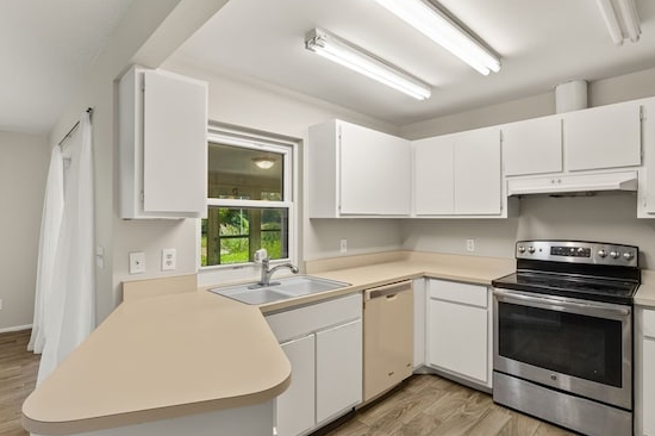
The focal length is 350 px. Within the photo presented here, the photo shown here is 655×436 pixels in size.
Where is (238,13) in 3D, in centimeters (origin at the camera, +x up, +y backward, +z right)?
(104, -178, -46)

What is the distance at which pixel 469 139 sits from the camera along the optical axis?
305cm

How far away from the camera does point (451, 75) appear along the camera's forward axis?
102 inches

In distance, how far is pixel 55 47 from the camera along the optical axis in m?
2.07

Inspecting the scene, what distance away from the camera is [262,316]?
1667 millimetres

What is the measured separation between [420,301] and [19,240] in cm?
472

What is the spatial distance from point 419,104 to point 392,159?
0.56 metres

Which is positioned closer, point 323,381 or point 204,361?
point 204,361

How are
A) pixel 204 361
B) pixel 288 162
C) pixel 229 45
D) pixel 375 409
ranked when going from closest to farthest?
pixel 204 361
pixel 229 45
pixel 375 409
pixel 288 162

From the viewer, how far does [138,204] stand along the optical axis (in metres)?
1.73

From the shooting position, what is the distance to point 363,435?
215 cm

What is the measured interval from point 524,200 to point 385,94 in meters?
1.51

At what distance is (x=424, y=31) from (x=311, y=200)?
60.4 inches

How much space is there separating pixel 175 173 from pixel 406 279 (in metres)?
1.88

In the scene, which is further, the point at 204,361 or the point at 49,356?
the point at 49,356

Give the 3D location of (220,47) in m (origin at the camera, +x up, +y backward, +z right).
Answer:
(1.03, -2.09, -0.65)

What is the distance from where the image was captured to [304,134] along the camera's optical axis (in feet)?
9.58

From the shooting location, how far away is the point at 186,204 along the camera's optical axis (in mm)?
1873

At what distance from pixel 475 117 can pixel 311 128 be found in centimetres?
164

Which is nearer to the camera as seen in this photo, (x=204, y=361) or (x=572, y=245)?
(x=204, y=361)

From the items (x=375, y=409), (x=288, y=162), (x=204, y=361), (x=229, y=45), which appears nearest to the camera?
(x=204, y=361)

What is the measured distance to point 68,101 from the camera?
121 inches

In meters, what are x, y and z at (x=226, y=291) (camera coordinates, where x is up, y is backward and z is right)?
(-0.48, -2.25, -0.67)
